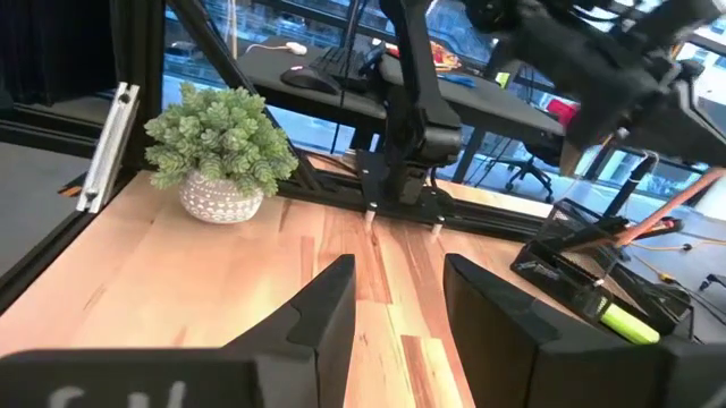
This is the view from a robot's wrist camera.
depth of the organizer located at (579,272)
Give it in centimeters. 48.8 cm
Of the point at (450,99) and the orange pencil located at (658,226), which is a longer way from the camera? the point at (450,99)
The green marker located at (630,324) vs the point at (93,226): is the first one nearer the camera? no
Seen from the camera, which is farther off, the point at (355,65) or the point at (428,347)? the point at (355,65)
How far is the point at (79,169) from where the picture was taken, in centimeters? 42.7 cm
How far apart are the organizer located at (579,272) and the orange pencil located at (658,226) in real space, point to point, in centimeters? 10.7 cm
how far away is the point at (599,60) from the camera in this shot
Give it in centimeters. 33.4 cm
